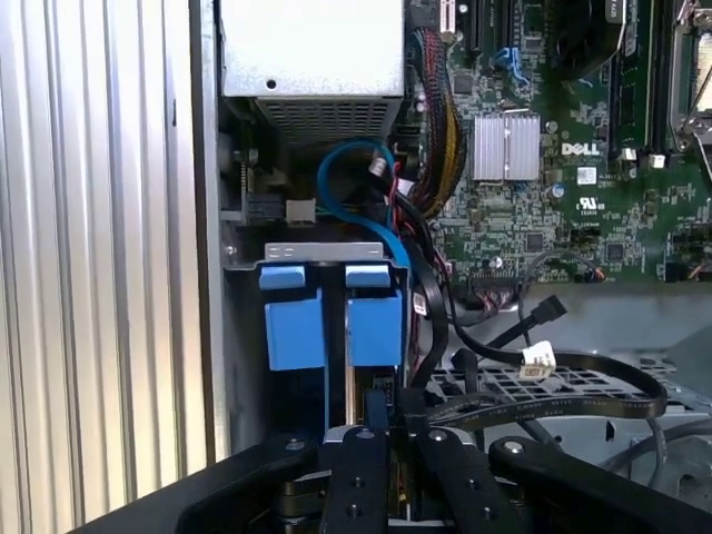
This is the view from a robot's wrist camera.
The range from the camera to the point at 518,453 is 104 mm.
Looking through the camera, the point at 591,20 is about 232 mm away.
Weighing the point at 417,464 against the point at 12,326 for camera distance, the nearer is the point at 417,464.
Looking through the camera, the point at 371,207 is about 236 mm away.
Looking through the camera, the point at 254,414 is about 216 mm away.
